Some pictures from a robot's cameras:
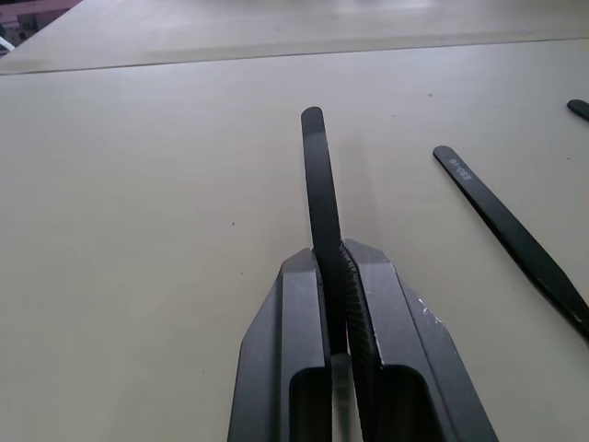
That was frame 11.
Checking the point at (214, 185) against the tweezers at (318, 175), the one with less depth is the tweezers at (318, 175).
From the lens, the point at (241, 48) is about twenty-three centimetres away.
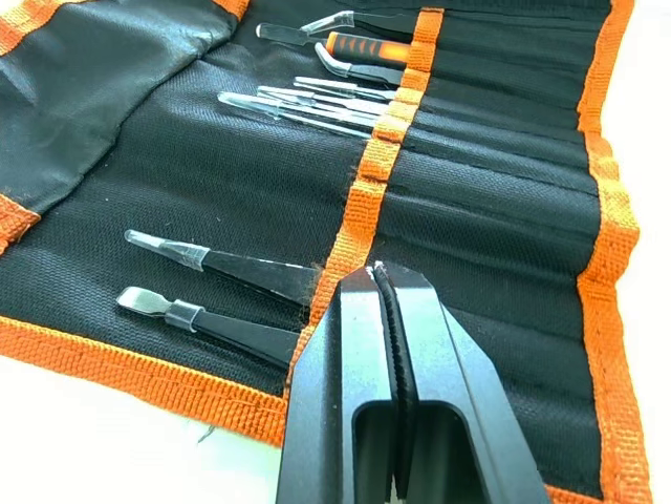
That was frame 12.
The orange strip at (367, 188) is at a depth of twelve centimetres.
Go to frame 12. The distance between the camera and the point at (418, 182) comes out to twelve centimetres.
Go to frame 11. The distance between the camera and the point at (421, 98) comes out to seventeen centimetres.
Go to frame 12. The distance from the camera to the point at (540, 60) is sixteen centimetres.
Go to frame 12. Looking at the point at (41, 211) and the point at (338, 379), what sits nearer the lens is the point at (338, 379).
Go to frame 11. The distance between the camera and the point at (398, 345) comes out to six centimetres.
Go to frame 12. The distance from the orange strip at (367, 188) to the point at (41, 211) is nine centimetres.
